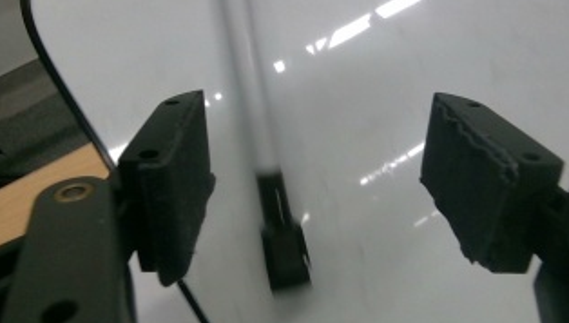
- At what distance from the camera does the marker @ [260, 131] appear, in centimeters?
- Somewhere near 15.0 cm.
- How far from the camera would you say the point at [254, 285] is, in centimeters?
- It's roughly 15.2 cm from the lens.
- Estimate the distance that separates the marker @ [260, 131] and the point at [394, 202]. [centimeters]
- 6.3 cm
